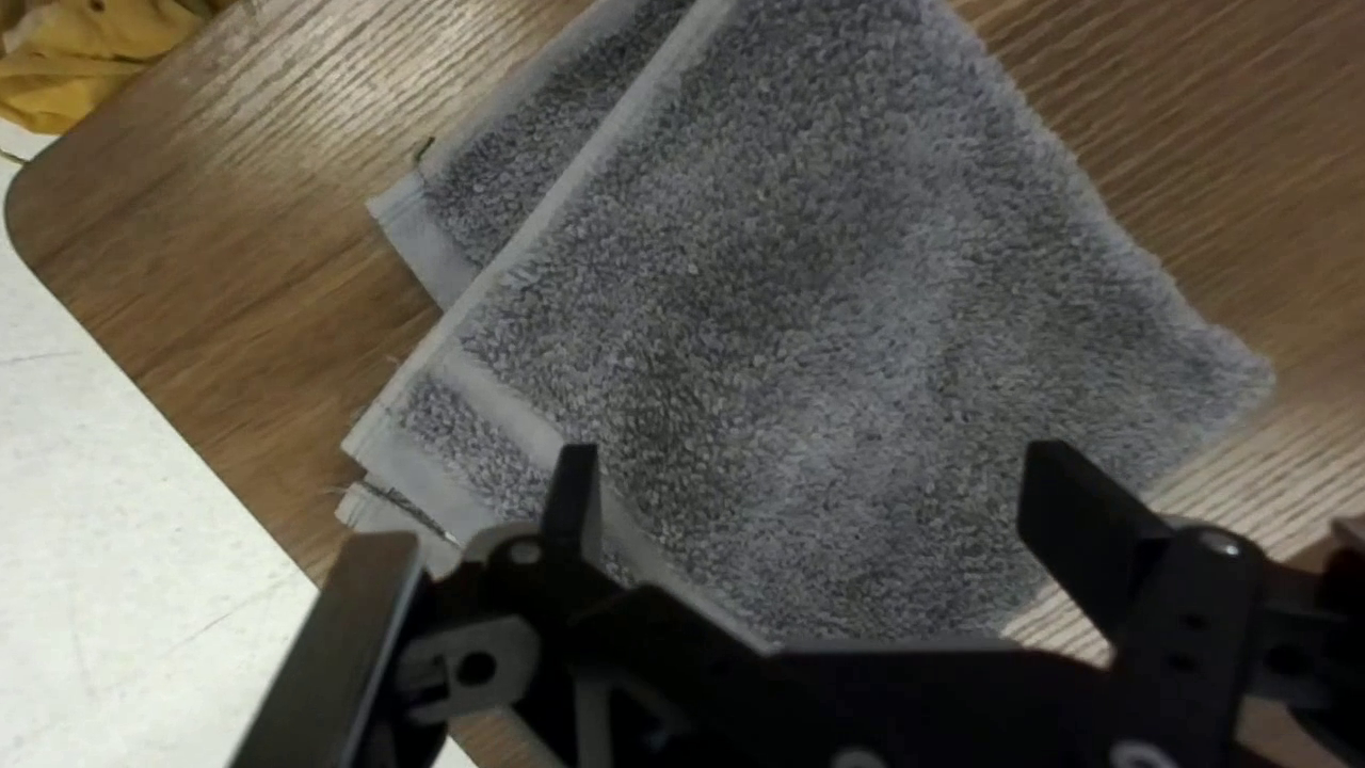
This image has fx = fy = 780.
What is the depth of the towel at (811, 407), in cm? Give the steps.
True size ~ 14.7 cm
Opposite edges: (675, 576), (1041, 125)
Size in pixels = sqrt((1041 - 675)**2 + (576 - 125)**2) = 581 px
Distance = focal length * true size / size in pixels = 780 * 14.7 / 581 = 19.7 cm
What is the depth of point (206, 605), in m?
0.96
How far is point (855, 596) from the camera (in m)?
0.22
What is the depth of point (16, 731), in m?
1.01
